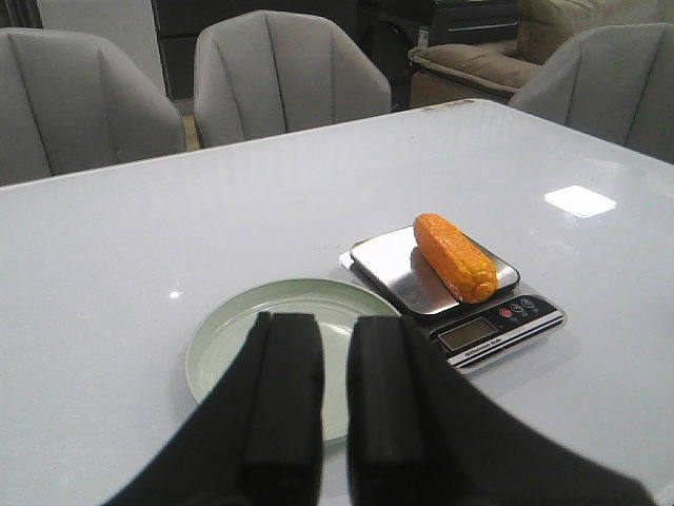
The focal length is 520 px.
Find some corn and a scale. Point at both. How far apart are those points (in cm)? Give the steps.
Corn: at (467, 271), depth ≈ 47.1 cm
Scale: at (474, 334), depth ≈ 47.3 cm
Gap in the image plane ≈ 5.8 cm
Depth gap = 47.3 - 47.1 = 0.2 cm
Distance = √(gap in the image plane² + depth gap²) = √(5.8² + 0.2²) = 5.8 cm
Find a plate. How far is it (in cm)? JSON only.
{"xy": [335, 303], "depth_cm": 52.5}
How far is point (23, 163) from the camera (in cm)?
102.2
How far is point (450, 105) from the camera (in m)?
1.133
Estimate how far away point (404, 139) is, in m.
0.959
